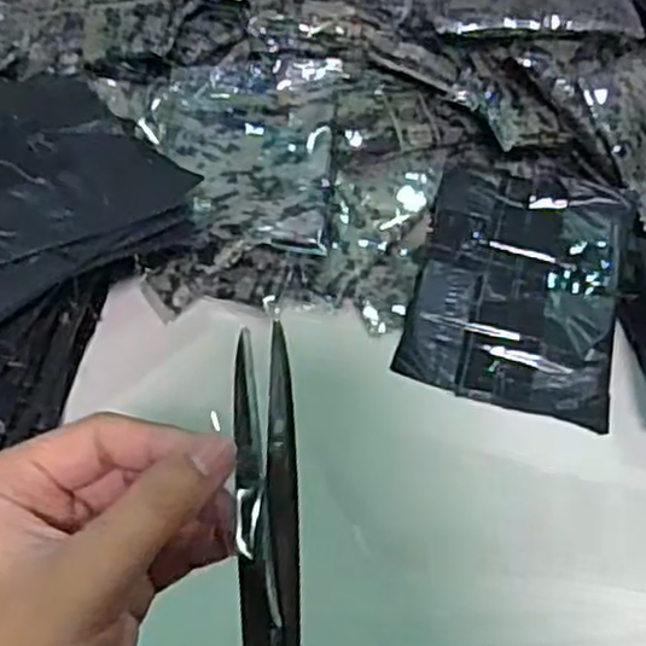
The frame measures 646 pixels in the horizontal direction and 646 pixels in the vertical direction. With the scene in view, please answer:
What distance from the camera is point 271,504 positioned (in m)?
0.279

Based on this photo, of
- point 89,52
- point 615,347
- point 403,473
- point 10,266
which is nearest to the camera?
point 10,266

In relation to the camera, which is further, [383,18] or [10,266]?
[383,18]

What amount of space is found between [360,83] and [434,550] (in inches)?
12.58

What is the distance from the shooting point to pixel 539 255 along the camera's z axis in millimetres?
558

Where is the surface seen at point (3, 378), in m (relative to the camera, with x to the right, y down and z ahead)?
(-0.161, 0.028, 0.426)

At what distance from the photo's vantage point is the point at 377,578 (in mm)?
434

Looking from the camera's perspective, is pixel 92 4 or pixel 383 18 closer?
pixel 383 18

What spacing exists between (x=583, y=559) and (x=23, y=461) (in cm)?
30.0

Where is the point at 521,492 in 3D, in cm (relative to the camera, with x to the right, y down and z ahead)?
(11.1, 9.4, 47.7)

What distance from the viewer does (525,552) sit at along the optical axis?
0.451 meters

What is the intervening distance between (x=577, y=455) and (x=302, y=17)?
34.1 centimetres

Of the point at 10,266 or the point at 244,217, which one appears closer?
the point at 10,266

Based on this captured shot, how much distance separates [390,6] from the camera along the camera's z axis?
0.554 metres

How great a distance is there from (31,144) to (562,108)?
1.126 feet

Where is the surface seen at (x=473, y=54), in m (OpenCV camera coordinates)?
(0.105, -0.186, 0.573)

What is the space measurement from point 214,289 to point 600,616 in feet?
0.964

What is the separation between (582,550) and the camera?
45.3 centimetres

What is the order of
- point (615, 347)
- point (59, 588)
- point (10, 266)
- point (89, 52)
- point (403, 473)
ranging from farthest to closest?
1. point (89, 52)
2. point (615, 347)
3. point (403, 473)
4. point (10, 266)
5. point (59, 588)

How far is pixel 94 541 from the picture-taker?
0.246 m

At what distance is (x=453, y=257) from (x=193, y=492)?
336 millimetres

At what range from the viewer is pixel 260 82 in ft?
1.918

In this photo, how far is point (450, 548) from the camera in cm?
45.0
